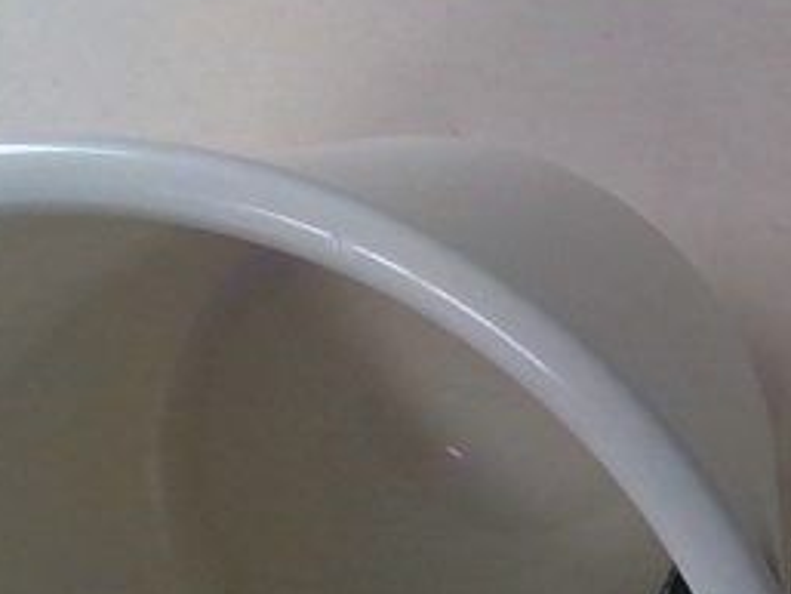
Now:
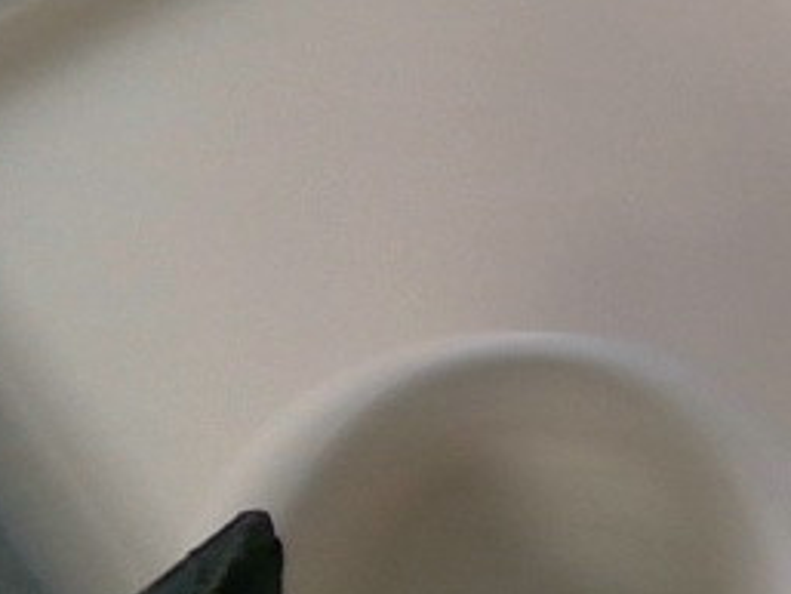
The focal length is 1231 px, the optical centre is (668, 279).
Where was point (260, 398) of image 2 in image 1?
out of view
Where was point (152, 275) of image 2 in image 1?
out of view
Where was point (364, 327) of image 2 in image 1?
[43, 38]
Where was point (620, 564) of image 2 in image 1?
[451, 401]
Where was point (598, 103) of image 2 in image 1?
out of view
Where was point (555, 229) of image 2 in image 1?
out of view
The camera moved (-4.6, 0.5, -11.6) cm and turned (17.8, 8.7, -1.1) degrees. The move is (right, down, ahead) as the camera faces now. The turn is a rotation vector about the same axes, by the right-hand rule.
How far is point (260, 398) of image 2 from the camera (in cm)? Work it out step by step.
Match in image 1: out of view, so can't triangulate
Estimated depth ~ 27.0 cm
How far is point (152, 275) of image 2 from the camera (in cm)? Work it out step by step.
Match in image 1: out of view, so can't triangulate
Estimated depth ~ 27.5 cm
